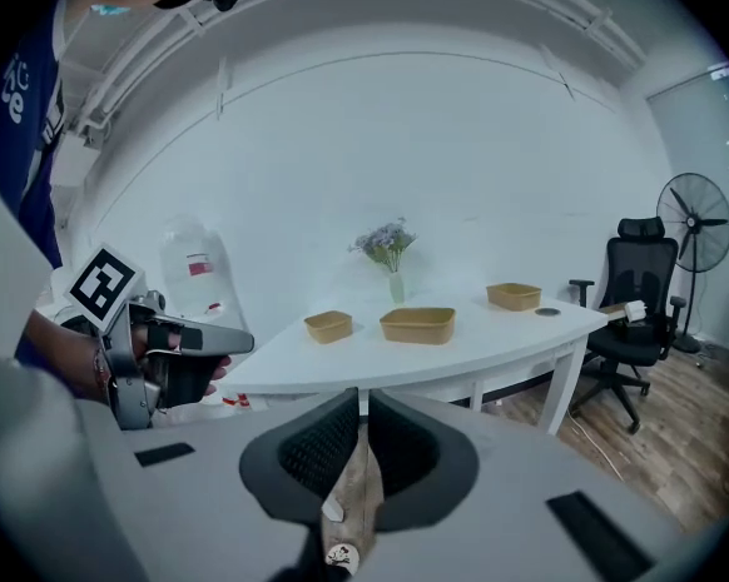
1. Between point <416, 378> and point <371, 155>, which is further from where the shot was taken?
Point <371, 155>
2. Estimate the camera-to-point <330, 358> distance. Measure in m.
About 0.397 metres
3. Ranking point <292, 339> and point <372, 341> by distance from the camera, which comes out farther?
Point <292, 339>
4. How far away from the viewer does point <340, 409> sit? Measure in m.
About 0.084 metres
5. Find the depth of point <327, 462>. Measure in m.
About 0.068 metres
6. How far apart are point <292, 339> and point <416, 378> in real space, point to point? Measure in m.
About 0.410 metres
